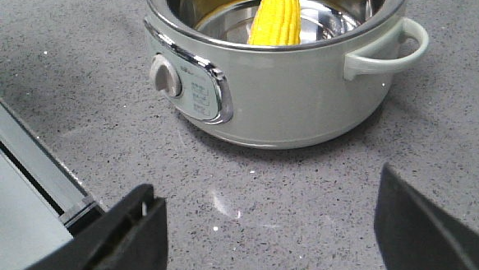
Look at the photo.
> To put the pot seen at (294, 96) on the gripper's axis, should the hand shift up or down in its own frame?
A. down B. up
A
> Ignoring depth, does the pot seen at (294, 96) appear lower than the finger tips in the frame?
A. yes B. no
B
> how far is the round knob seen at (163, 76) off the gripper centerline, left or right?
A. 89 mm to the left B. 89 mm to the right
A
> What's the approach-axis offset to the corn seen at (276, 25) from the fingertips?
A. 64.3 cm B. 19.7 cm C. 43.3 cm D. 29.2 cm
D
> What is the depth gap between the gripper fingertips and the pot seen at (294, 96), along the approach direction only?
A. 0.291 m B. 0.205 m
B
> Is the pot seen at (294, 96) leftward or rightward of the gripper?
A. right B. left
A
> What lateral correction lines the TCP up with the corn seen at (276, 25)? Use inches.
0.4 in to the right
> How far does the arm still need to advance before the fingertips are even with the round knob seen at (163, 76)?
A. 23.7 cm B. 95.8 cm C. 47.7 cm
A
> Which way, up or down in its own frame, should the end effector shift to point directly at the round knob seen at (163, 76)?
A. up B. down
B
